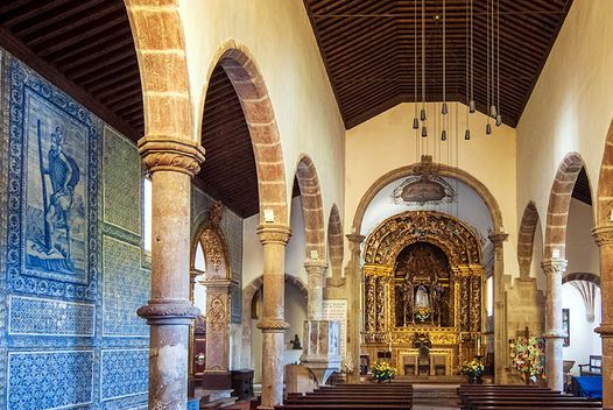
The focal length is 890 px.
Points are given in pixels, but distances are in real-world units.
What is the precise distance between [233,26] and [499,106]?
13.7m

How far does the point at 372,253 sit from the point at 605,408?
17.3 metres

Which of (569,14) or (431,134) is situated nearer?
(569,14)

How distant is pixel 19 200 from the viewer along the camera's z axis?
10.5 m

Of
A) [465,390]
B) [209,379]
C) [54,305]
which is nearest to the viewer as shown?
[54,305]

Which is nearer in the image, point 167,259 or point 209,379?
point 167,259

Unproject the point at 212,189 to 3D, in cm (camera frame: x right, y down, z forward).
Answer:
(-211, -35, 2019)

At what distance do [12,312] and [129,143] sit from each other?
482cm

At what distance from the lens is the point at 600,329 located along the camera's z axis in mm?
13551

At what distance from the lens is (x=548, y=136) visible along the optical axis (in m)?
18.6

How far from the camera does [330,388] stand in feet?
52.7

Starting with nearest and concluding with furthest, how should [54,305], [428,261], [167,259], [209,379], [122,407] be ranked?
[167,259] < [54,305] < [122,407] < [209,379] < [428,261]

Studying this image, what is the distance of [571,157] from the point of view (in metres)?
16.3

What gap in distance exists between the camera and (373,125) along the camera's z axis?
2433 cm

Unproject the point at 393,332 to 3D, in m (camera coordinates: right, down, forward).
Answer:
(2.95, 4.33, 30.12)

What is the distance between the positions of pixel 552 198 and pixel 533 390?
13.0ft

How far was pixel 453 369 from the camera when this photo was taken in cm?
2940

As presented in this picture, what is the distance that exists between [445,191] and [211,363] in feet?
27.0

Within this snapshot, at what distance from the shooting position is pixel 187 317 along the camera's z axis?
807cm

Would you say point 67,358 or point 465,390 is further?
point 465,390

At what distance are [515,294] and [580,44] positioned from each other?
917 cm

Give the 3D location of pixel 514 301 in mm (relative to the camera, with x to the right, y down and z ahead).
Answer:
(5474, 2530, 23249)

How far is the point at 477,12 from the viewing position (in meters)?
18.2
